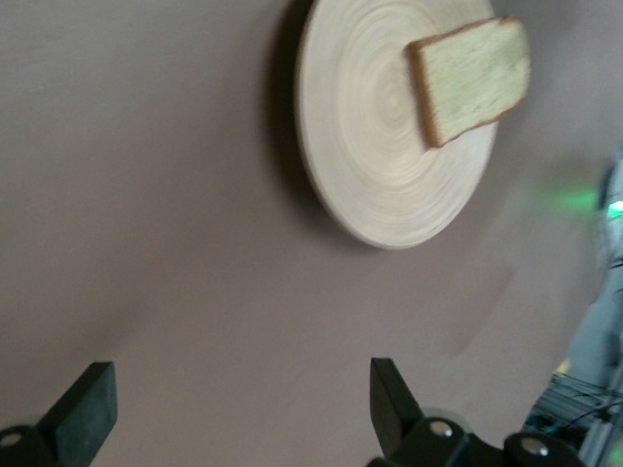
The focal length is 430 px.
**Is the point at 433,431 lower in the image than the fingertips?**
Yes.

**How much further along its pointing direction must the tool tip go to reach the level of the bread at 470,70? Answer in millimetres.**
The bread at 470,70 is 329 mm ahead.

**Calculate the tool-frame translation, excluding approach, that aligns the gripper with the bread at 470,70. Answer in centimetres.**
It's 23.0 cm to the right and 18.5 cm up.

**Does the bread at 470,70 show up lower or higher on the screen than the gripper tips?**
In the shot, the bread at 470,70 appears higher than the gripper tips.

